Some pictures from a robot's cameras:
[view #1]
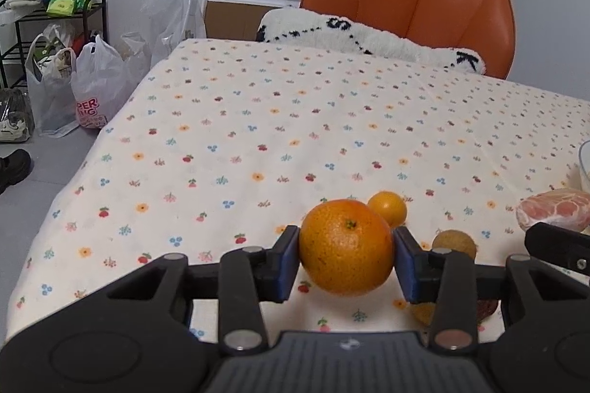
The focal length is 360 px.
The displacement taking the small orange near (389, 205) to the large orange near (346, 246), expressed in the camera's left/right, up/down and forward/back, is 2.5 cm to the left, 0.2 cm down and 8.7 cm back.
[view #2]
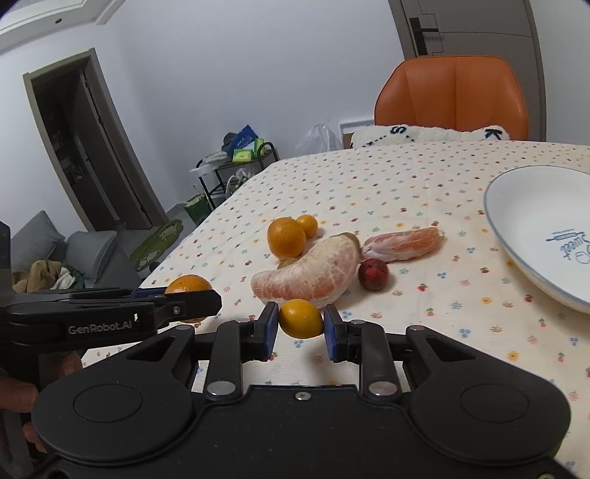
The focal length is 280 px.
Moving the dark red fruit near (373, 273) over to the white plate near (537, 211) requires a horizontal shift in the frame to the right.
